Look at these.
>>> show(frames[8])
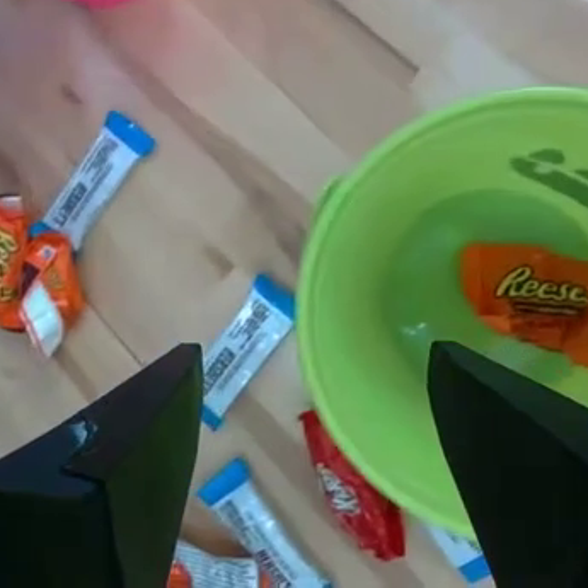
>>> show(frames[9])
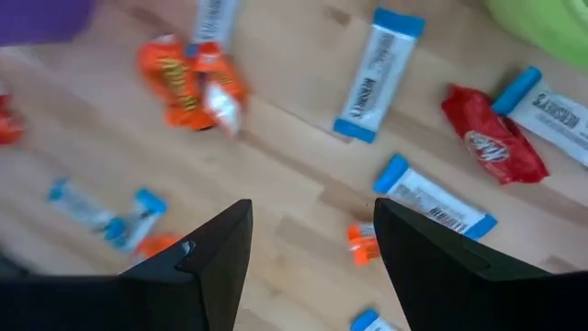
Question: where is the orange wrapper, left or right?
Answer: left

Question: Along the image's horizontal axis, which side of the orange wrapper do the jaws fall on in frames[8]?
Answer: left

